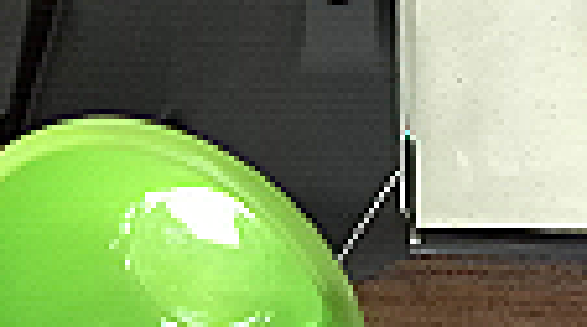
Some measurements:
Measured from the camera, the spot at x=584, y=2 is 65.9 centimeters away.
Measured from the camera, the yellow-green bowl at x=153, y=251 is 16.7 centimeters away.
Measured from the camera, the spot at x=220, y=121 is 45.6 centimeters away.
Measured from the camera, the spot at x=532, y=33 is 68.4 centimeters away.
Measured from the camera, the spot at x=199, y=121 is 45.9 centimeters away.
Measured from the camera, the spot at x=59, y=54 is 55.6 centimeters away.
